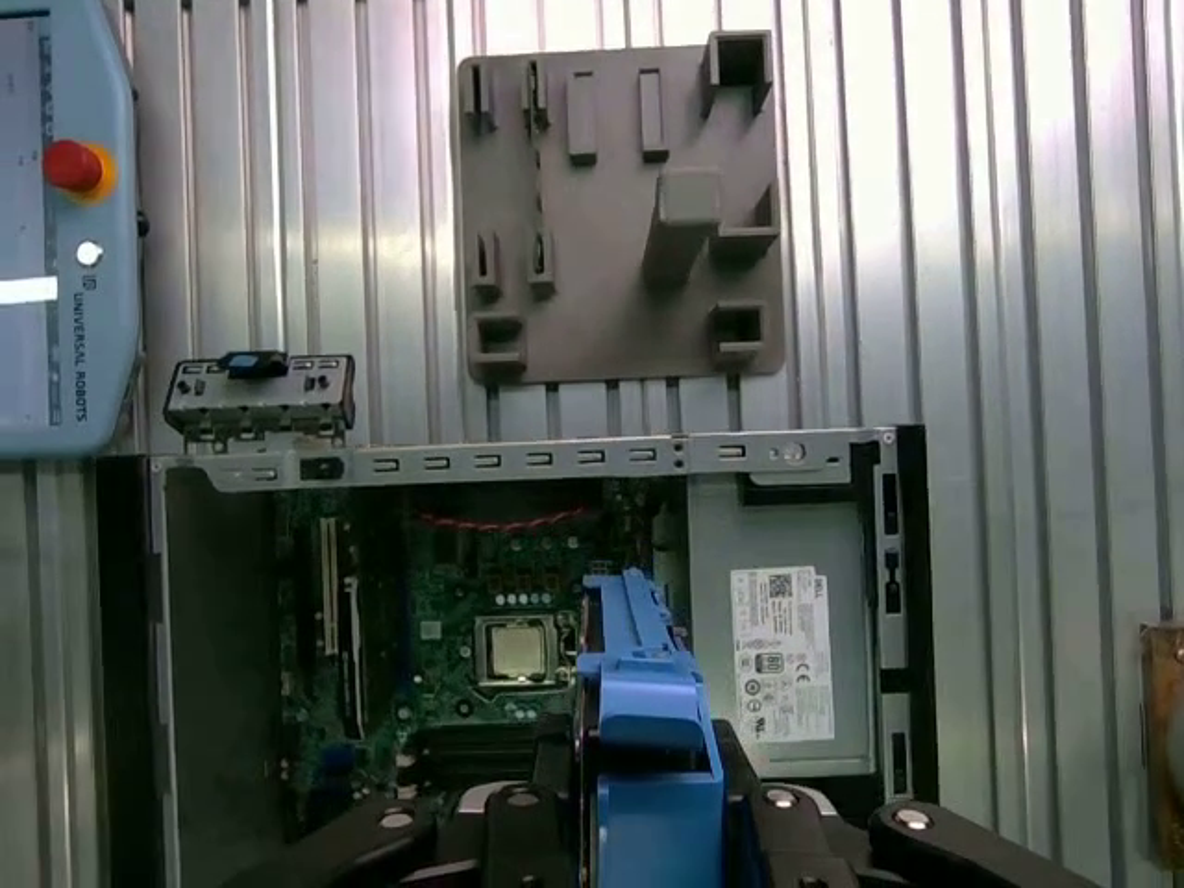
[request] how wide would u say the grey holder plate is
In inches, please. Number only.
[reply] 7.9
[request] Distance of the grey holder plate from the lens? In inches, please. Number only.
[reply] 18.8
